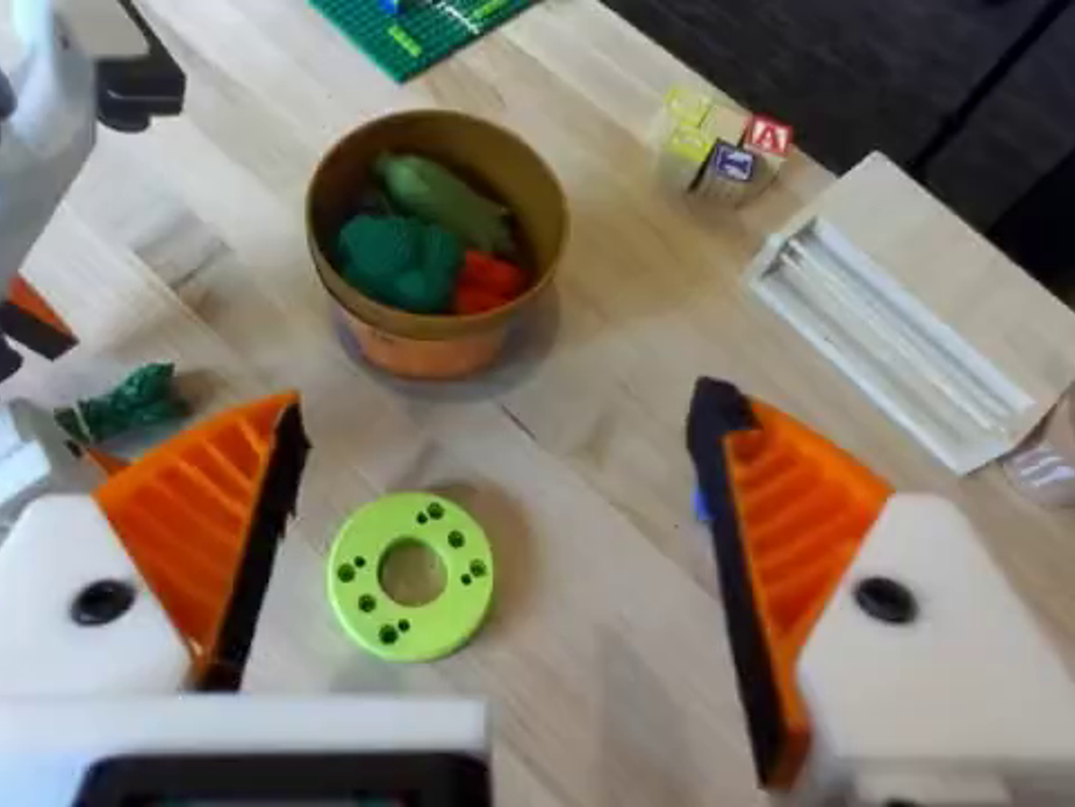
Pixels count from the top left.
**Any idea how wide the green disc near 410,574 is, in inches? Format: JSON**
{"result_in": 3.5}

